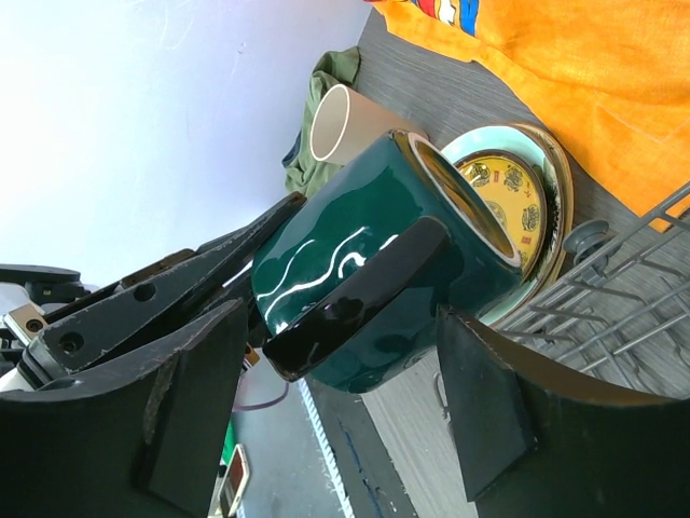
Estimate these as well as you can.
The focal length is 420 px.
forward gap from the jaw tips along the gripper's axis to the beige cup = 31.6 centimeters.
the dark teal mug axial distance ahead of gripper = 0.9 centimeters.
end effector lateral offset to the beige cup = Right by 0.6 centimeters.
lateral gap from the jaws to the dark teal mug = Right by 1.8 centimeters.
